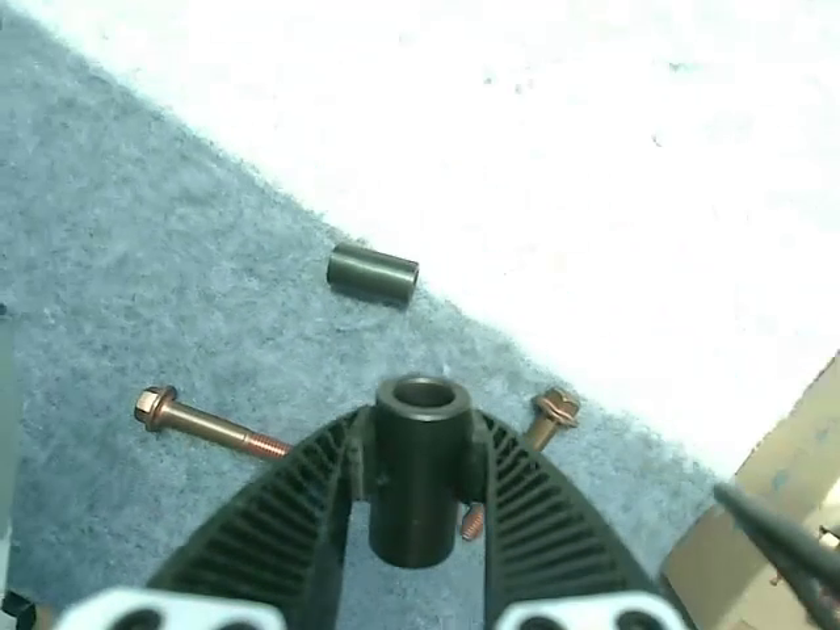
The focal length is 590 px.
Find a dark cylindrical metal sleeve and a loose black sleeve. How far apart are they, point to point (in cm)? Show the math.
Dark cylindrical metal sleeve: at (418, 479), depth ~ 11.2 cm
Loose black sleeve: at (373, 276), depth ~ 23.5 cm
Offset in the image plane ~ 5.1 cm
Depth offset = 23.5 - 11.2 = 12.3 cm
Straight-line distance = sqrt(offset in the image plane**2 + depth offset**2) = sqrt(5.1**2 + 12.3**2) = 13.3 cm
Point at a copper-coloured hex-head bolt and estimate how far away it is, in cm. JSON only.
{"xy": [553, 411], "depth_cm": 24.0}
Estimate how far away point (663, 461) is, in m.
0.250
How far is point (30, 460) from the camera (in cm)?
26.6
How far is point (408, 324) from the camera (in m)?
0.250
